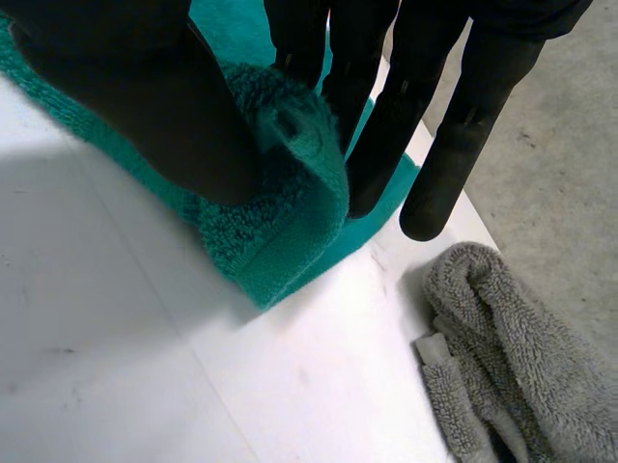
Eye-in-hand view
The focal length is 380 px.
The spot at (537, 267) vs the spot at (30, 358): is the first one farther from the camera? yep
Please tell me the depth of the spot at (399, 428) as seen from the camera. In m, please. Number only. 0.197
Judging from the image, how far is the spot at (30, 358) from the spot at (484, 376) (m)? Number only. 0.234
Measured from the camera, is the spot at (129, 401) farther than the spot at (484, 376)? nope
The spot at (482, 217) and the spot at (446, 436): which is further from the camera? spot at (482, 217)
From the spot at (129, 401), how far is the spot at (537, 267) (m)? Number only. 0.613
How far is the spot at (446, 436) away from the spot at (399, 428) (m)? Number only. 0.044
